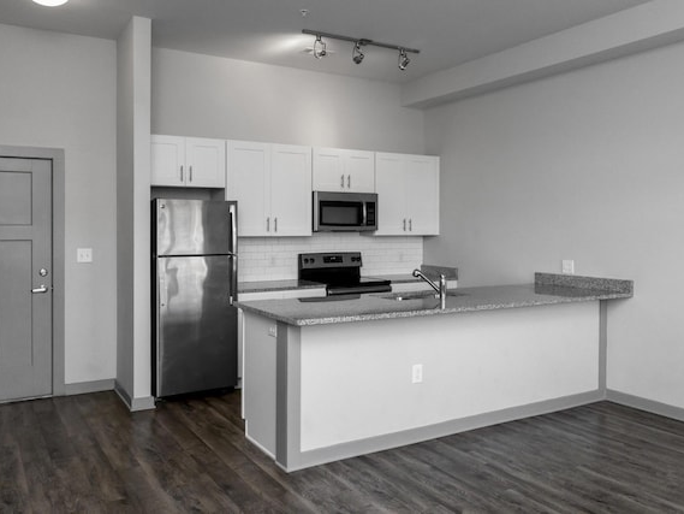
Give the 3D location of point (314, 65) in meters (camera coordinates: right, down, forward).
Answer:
(-0.26, -1.82, 6.06)

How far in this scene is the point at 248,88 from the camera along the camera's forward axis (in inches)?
234

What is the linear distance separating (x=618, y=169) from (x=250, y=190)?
302 cm

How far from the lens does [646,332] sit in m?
4.62

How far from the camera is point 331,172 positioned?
20.0ft

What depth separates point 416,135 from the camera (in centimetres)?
698

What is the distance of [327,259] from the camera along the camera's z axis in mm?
6323

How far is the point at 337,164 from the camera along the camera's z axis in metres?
6.12

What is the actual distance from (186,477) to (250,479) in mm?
350

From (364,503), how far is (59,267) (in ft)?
11.0

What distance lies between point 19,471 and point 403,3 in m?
3.71

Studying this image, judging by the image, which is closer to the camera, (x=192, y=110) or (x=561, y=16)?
(x=561, y=16)

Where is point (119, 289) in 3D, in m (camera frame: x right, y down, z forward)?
(-1.84, 0.27, 5.30)

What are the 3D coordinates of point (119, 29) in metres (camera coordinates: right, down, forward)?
(-1.74, -1.78, 5.01)

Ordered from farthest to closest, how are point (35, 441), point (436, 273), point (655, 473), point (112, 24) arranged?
point (436, 273) > point (112, 24) > point (35, 441) > point (655, 473)

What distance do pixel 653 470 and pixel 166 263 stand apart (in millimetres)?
3570

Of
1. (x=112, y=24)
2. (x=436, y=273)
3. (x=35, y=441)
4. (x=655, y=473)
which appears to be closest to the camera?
(x=655, y=473)

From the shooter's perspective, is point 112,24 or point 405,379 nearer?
point 405,379

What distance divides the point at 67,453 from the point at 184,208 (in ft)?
6.43

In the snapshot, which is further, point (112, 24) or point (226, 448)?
point (112, 24)

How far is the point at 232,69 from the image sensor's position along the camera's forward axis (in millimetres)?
5858

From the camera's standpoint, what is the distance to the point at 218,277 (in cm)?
511

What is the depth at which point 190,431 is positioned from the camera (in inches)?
166
